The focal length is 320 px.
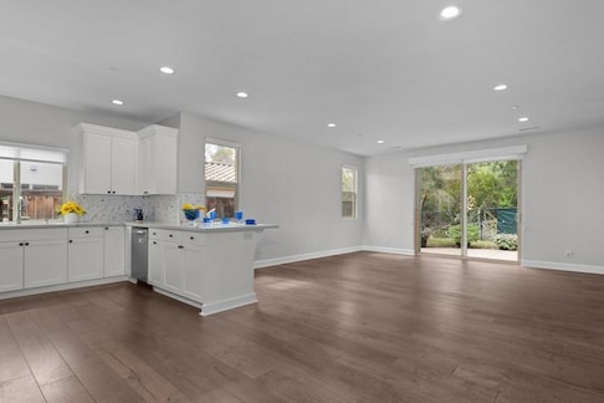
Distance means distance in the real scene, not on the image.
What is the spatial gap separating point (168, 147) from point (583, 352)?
5626 mm

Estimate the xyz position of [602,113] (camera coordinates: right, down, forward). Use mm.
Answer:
(4909, -1427, 5063)

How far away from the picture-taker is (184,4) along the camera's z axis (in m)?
2.61

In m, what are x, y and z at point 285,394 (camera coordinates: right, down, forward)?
(-0.10, 1.21, 1.98)

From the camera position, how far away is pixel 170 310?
3709mm

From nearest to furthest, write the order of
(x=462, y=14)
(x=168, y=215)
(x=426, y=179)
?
(x=462, y=14) → (x=168, y=215) → (x=426, y=179)

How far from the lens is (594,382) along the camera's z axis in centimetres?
205

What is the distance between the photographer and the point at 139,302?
13.1ft

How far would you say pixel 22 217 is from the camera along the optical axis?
4875mm

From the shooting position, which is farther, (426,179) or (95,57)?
(426,179)

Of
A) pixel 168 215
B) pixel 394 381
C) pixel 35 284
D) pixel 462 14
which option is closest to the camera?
pixel 394 381

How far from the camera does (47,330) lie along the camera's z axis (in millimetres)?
3123

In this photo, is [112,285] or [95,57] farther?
[112,285]

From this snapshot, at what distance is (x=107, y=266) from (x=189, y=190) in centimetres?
167

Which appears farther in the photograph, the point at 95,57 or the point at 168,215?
the point at 168,215

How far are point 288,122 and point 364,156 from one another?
3.93 meters

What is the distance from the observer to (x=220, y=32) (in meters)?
3.01

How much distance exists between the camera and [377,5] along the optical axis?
2525 mm

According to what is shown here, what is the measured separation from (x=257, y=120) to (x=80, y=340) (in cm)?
412

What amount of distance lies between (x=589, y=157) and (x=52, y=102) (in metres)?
9.19

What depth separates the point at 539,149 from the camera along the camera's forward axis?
21.0 feet

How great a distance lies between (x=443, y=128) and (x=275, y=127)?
3.26 meters

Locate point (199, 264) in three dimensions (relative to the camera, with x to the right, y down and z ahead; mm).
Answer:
(-1155, 718, 3681)
